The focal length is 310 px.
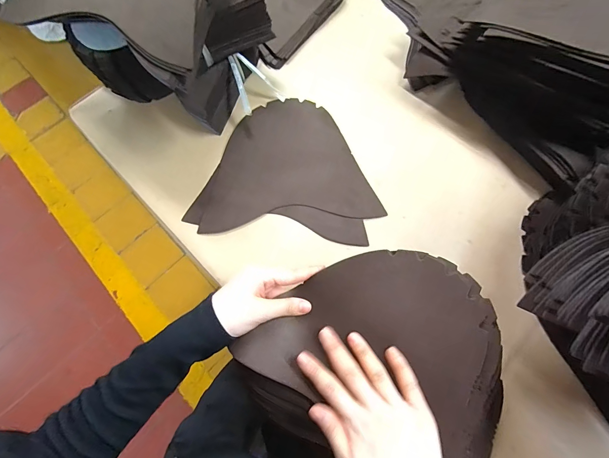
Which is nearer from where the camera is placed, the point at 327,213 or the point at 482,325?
the point at 482,325

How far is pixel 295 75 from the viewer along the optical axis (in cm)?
54.4

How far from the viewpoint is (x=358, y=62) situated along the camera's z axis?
551 millimetres

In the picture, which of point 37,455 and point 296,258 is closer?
point 37,455

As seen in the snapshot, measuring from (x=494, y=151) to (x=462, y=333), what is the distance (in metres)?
0.296

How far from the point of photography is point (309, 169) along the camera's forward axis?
1.555 feet

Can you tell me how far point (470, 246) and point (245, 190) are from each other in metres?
0.325

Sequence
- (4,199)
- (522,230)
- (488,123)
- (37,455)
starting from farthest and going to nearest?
(4,199) → (488,123) → (522,230) → (37,455)

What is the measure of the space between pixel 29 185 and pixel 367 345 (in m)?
1.657

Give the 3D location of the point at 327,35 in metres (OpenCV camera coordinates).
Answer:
(0.041, -0.353, 0.570)

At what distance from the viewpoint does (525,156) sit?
1.506 ft

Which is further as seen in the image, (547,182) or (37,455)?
(547,182)

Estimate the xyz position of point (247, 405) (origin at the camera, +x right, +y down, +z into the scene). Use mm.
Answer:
(-82, 255, 458)

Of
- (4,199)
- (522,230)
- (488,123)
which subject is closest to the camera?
(522,230)

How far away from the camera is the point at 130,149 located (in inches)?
20.15

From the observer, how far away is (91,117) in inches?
20.69

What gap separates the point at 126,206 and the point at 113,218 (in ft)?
0.238

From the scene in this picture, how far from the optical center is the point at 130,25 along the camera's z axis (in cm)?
35.9

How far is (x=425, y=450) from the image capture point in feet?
0.923

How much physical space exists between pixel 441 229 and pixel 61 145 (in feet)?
5.384

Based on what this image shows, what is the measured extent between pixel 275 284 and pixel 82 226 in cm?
127.5

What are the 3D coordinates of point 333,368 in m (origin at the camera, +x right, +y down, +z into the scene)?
(0.029, 0.139, 0.317)

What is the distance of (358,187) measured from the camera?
460 mm
